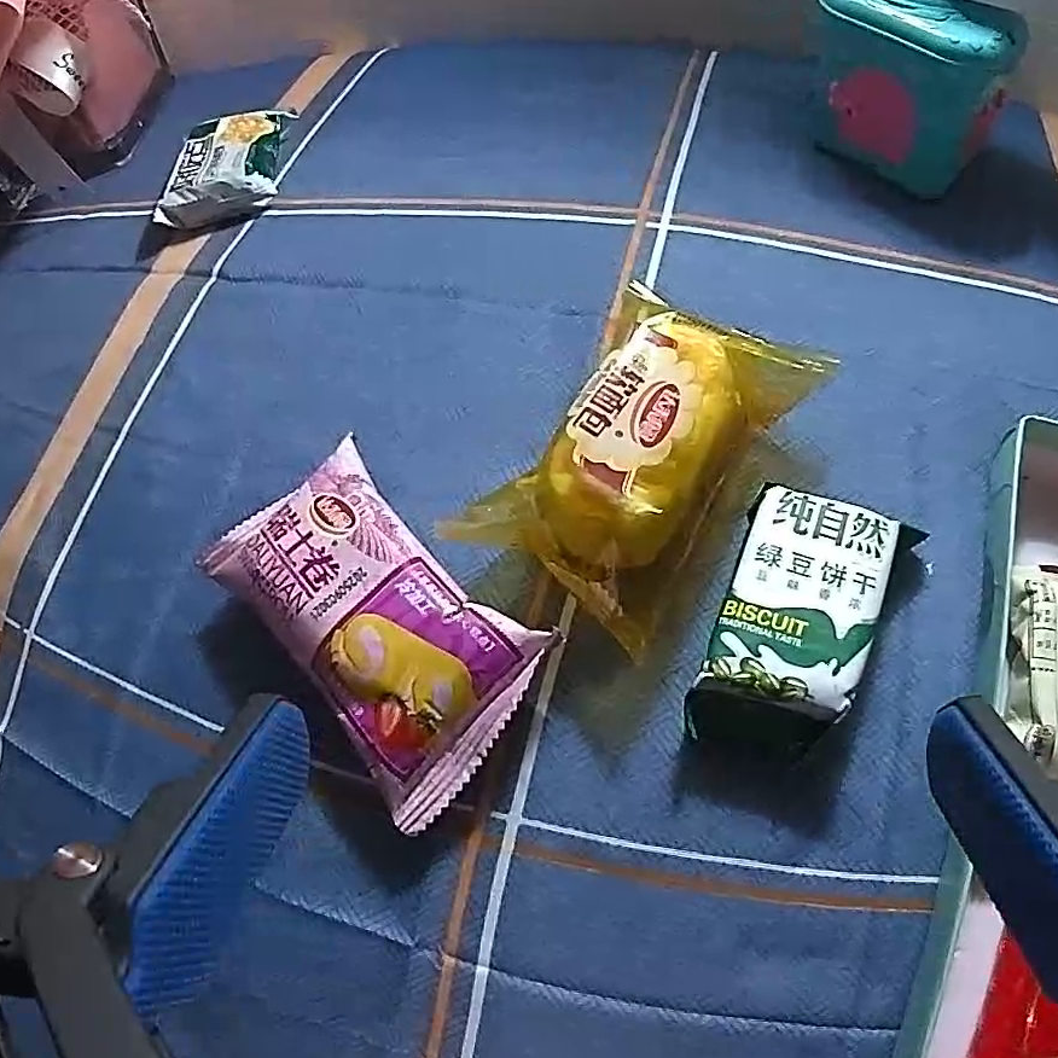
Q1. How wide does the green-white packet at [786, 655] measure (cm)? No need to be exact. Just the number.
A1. 4

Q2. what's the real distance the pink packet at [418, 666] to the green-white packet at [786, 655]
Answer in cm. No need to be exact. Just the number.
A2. 9

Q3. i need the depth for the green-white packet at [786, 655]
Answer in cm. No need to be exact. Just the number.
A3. 18

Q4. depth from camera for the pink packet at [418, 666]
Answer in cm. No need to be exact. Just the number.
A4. 18

